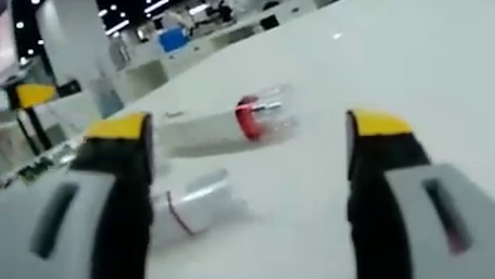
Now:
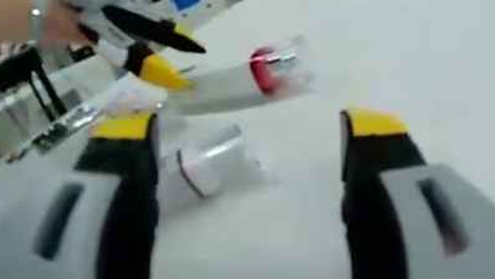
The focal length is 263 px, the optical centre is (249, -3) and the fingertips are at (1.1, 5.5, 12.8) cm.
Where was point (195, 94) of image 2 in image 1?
[182, 139]
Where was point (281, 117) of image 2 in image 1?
[267, 161]
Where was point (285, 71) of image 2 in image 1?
[270, 117]
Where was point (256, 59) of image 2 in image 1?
[242, 107]
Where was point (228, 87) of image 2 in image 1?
[214, 133]
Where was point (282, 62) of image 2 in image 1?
[266, 109]
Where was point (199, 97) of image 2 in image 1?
[186, 141]
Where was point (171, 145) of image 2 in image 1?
[161, 183]
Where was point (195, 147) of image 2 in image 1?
[184, 187]
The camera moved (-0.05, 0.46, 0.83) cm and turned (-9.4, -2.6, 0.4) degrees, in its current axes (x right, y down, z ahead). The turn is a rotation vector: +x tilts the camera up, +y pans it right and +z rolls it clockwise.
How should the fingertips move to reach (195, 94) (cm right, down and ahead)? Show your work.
In image 1: (182, 139)
Lens distortion: too large to triangulate
Depth ~ 24.9 cm
Right of the camera ~ -5.5 cm
Down from the camera ~ 9.9 cm
From the fingertips = (right, down, depth) - fingertips = (-5.5, 9.9, 24.9) - (1.1, 5.5, 12.8) = (-6.6, 4.4, 12.1) cm
Would the fingertips close on that exact spot? no
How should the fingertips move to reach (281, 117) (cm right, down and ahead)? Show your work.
In image 1: (267, 161)
Lens distortion: too large to triangulate
Depth ~ 18.6 cm
Right of the camera ~ 2.4 cm
Down from the camera ~ 9.2 cm
From the fingertips = (right, down, depth) - fingertips = (2.4, 9.2, 18.6) - (1.1, 5.5, 12.8) = (1.3, 3.7, 5.8) cm
Would the fingertips close on that exact spot? no
